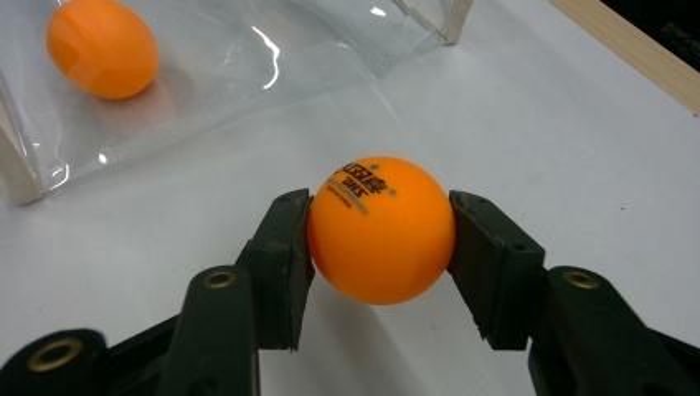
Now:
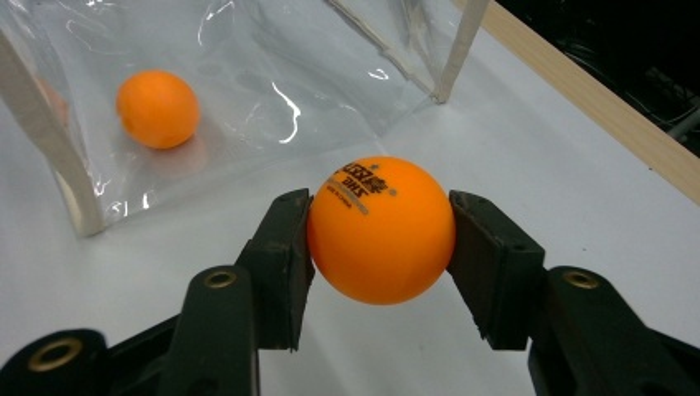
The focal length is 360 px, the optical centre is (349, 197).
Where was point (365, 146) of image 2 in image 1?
[362, 92]
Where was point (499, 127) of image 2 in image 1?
[518, 70]
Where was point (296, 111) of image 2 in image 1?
[278, 53]
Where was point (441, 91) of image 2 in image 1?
[450, 30]
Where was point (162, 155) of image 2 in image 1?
[116, 108]
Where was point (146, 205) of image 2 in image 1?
[95, 167]
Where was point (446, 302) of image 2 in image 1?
hidden
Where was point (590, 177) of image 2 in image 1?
[624, 125]
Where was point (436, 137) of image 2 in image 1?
[445, 82]
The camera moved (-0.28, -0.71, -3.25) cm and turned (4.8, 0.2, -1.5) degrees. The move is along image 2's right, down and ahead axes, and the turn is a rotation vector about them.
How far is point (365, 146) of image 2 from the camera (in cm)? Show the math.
In image 1: (362, 92)
Lens distortion: small
Corrected for the turn = (362, 92) rotated by (-4.8, -0.2, 1.5) degrees = (363, 124)
Shift in y = 124 − 146 = -22 px
Pixels from centre = 124 − 197 = -73 px
Depth = (focal length × move down − pixels from centre × move ahead) / shift = (360 × (-0.71) − (-73) × (-3.25)) / (-22) = (-255.6 − 237.25) / (-22) = -492.85 / (-22) = 22.4 cm
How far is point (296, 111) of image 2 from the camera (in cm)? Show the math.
In image 1: (278, 53)
Lens distortion: small
Corrected for the turn = (278, 53) rotated by (-4.8, -0.2, 1.5) degrees = (282, 85)
Shift in y = 85 − 111 = -26 px
Pixels from centre = 85 − 197 = -112 px
Depth = (focal length × move down − pixels from centre × move ahead) / shift = (360 × (-0.71) − (-112) × (-3.25)) / (-26) = (-255.6 − 364) / (-26) = -619.6 / (-26) = 23.8 cm
